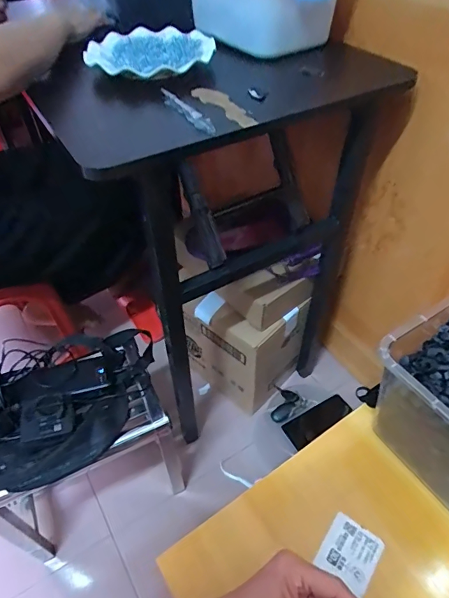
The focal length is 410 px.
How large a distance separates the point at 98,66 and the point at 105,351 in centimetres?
48.8

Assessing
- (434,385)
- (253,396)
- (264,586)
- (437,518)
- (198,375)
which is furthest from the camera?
(198,375)

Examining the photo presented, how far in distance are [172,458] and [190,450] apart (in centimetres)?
6.3

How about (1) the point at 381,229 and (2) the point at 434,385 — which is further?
(1) the point at 381,229

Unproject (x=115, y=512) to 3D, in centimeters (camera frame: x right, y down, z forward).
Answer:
(-23.8, 46.4, 90.0)

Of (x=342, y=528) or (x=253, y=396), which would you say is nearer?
(x=342, y=528)

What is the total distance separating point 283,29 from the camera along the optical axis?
0.633 metres

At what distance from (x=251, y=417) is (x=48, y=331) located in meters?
0.590

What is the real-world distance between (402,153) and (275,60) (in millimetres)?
260

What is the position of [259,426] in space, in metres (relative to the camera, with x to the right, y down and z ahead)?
(0.087, 0.318, 1.031)

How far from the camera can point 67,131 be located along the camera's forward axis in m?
0.728

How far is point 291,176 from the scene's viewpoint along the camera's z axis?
67.0 cm

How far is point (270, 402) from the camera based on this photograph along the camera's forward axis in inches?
39.66

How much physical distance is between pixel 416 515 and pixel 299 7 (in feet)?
2.227

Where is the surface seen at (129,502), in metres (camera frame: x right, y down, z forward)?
(-0.209, 0.448, 0.914)

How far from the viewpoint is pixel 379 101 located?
0.588 metres

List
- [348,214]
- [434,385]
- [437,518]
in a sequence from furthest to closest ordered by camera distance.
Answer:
1. [348,214]
2. [437,518]
3. [434,385]

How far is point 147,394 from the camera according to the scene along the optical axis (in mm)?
726

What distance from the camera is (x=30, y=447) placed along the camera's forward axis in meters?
0.649

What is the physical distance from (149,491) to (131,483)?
48 millimetres

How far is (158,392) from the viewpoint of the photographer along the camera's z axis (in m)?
1.132

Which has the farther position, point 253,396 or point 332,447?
point 253,396

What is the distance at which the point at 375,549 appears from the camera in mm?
399
